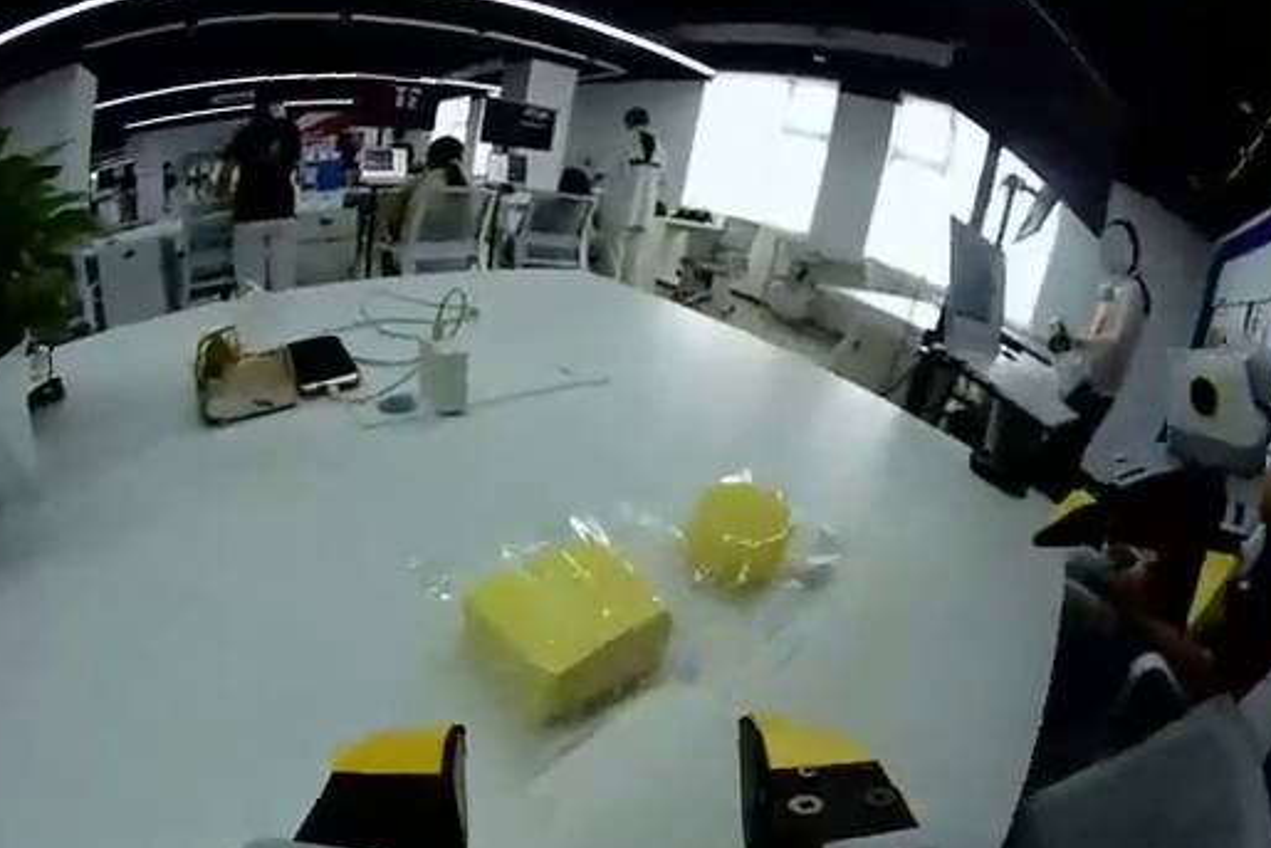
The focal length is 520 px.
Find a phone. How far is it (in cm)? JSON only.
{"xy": [322, 359], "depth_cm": 53.1}
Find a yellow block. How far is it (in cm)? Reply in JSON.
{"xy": [738, 530], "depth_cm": 34.2}
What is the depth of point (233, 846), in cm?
14.1
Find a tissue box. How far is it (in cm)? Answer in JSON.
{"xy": [569, 624], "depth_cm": 24.6}
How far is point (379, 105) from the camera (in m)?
2.444
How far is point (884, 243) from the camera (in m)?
3.972
